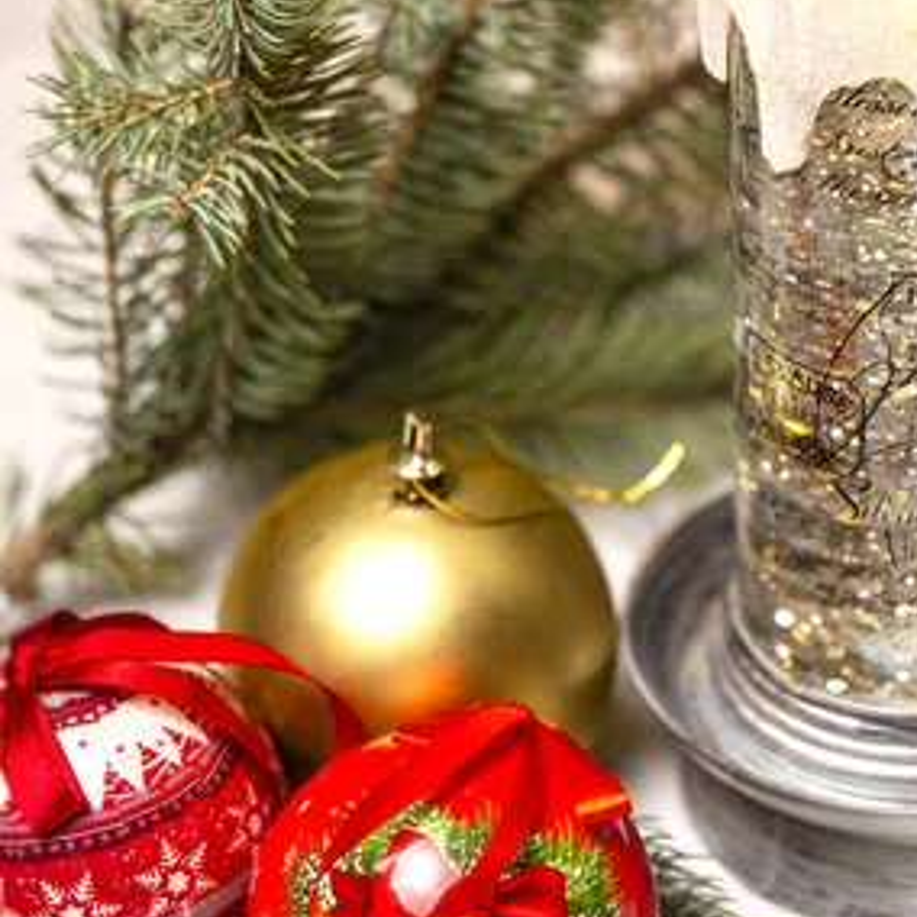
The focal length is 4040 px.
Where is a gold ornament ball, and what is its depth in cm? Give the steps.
Position in the image: (421, 592)
Edge pixels: (227, 586), (611, 602)
Apparent span = sqrt((611 - 227)^2 + (602 - 586)^2) = 384 px
Physical span ≈ 8.2 cm
Distance from the camera = focal length * physical span / apparent span = 4040 * 8.2 / 384 = 86.3 cm
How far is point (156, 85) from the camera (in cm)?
86.9
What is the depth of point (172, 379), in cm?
96.3
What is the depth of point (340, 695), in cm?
85.9
